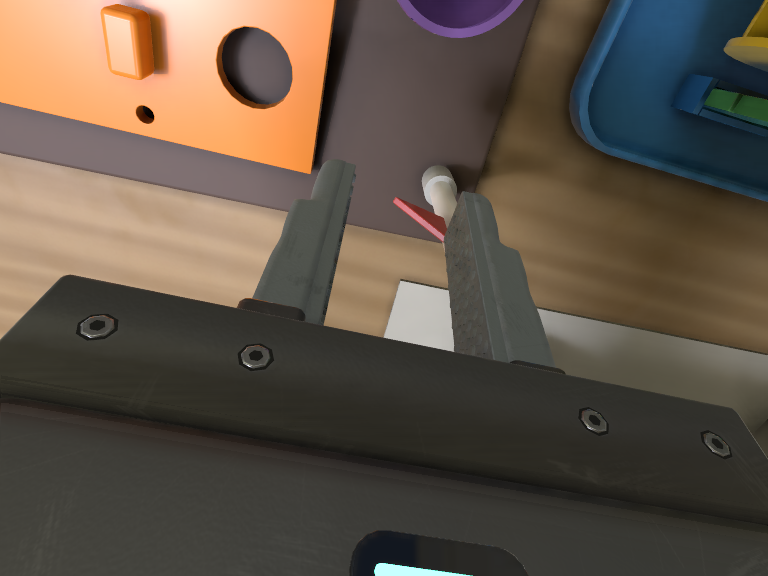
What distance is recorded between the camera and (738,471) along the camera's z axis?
0.07 meters

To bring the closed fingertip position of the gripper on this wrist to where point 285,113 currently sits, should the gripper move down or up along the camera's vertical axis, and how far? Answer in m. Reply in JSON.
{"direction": "up", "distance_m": 0.062}

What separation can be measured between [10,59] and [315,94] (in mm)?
151

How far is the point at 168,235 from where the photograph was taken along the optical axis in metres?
0.29

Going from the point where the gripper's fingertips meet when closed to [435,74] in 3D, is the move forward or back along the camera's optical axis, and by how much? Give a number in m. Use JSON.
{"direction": "forward", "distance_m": 0.081}

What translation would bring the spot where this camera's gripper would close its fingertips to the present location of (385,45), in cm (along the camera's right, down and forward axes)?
(-0.5, -9.5, 7.4)

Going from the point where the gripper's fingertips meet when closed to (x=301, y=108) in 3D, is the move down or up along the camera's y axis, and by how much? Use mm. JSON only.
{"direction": "up", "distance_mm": 64}

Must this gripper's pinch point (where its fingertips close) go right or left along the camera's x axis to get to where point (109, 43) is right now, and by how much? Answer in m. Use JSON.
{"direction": "left", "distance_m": 0.130}

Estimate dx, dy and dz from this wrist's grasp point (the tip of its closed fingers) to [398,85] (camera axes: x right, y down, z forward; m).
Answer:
(0.001, -0.079, 0.083)

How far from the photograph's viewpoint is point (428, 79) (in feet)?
0.76

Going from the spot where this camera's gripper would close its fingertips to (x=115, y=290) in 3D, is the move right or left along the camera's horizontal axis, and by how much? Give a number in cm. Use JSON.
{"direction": "left", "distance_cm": 4.5}

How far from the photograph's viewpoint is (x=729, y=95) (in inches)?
8.10

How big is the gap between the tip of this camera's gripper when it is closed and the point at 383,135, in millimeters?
112

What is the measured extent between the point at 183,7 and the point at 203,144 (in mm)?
64

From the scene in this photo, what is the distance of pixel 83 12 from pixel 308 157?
0.12m

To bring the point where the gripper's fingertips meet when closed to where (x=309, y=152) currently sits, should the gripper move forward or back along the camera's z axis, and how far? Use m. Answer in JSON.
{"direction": "forward", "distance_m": 0.092}

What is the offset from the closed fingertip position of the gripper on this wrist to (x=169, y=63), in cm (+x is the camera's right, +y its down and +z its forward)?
(-11.2, -8.2, 6.6)

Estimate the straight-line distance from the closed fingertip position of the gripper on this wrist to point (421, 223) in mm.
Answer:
33

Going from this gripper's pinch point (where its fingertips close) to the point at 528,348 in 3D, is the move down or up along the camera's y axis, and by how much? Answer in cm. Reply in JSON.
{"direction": "down", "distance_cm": 4.2}

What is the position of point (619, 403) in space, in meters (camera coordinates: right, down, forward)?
(0.038, 0.018, 0.070)
